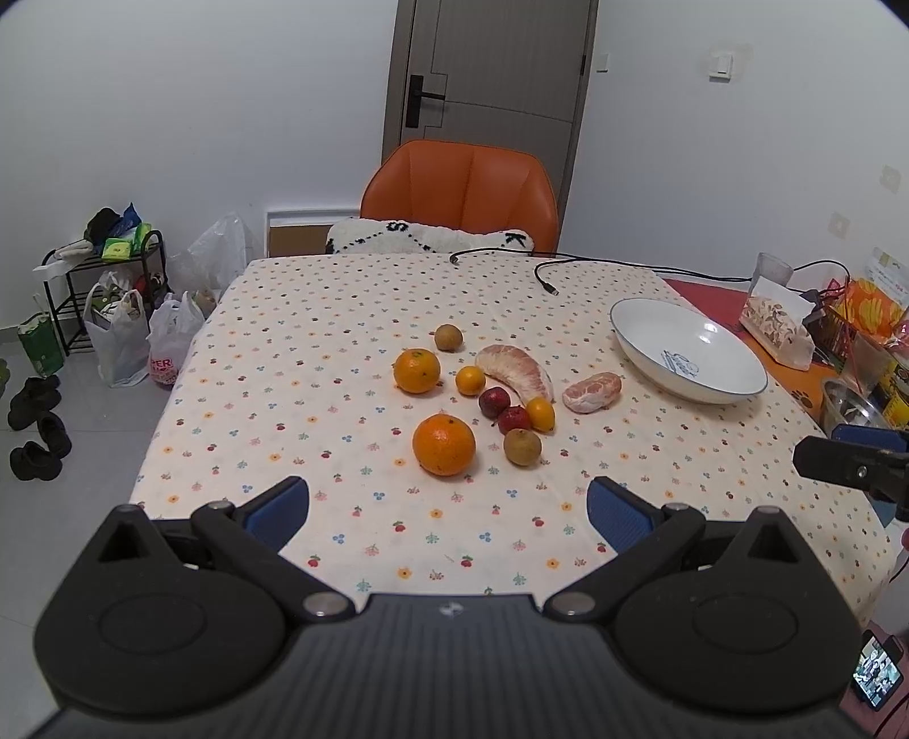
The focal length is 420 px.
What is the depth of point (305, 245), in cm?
164.3
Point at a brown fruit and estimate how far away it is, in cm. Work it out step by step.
Pixel: (522, 445)
Edge pixels: (504, 441), (540, 453)
Size in the image = √((540 - 504)² + (453 - 441)²) = 38 px
True size ≈ 2.8 cm
Depth = focal length · true size / size in the image = 420 · 2.8 / 38 = 30.9 cm
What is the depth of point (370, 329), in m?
0.44
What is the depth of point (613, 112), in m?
1.41
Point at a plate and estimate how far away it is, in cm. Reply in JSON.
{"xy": [689, 355], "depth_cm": 47.0}
